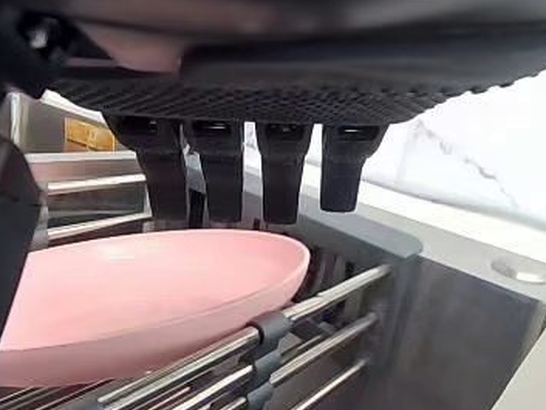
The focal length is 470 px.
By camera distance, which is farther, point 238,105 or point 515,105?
point 515,105

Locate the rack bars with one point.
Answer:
(175, 401)

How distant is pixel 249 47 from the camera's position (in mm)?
64

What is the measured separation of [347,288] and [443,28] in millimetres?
191

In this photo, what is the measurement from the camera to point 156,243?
330 mm

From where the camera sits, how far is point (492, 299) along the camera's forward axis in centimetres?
24.1

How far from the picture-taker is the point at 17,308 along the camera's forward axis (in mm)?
259

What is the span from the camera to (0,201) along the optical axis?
6.2 cm

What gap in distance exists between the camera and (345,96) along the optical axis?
8.1cm

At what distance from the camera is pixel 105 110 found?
8.7 centimetres

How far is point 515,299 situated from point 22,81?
0.237 meters

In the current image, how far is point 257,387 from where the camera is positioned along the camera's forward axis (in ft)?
0.652

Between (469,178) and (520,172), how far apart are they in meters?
0.041

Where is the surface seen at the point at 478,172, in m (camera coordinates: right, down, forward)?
(0.176, -0.028, 0.395)

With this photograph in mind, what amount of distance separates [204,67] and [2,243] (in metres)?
0.036

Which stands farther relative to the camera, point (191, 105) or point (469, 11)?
point (191, 105)

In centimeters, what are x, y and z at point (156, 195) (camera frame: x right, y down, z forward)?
(-3.8, -0.3, 15.4)
